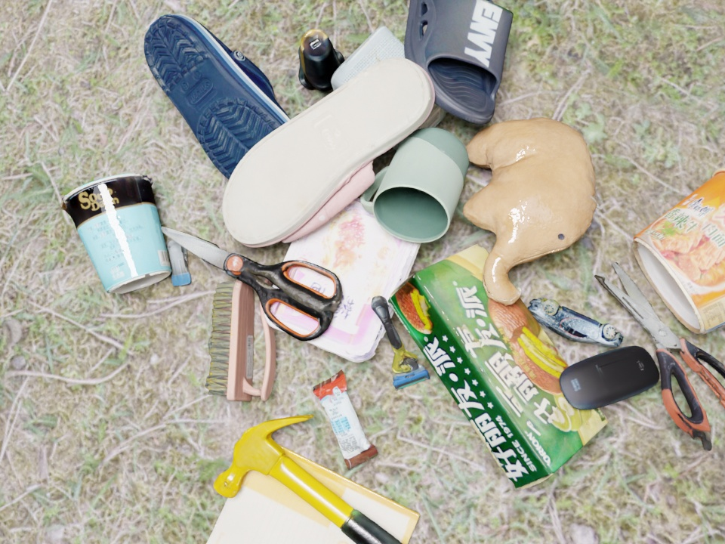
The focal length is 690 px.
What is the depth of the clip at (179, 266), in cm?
85.0
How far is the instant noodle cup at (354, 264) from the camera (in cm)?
79.6
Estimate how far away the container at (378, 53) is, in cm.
81.2
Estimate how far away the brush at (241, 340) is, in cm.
79.9
